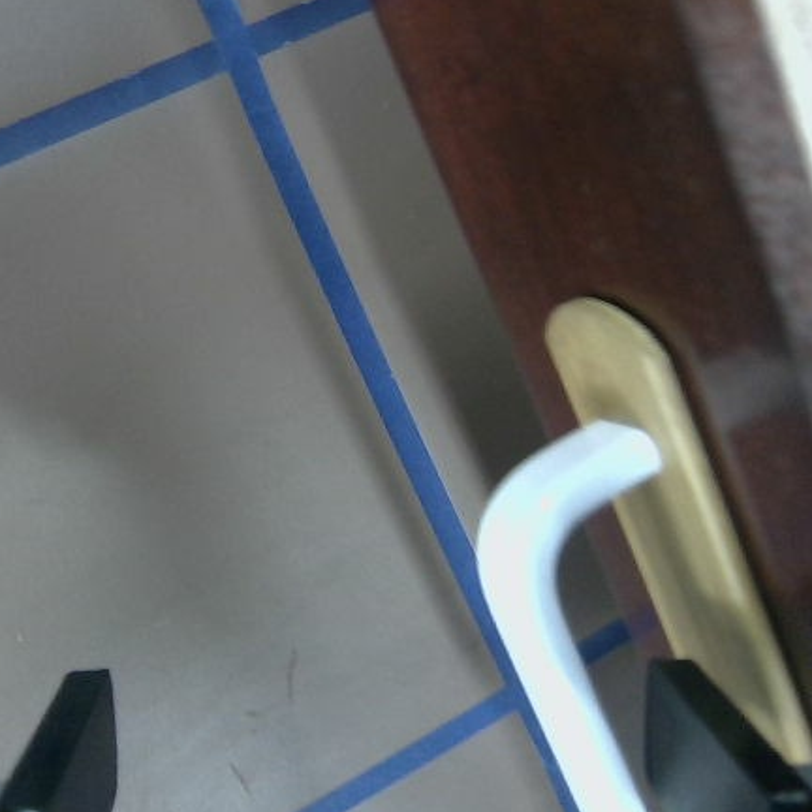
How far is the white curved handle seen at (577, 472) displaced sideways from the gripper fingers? 3.0 centimeters to the right
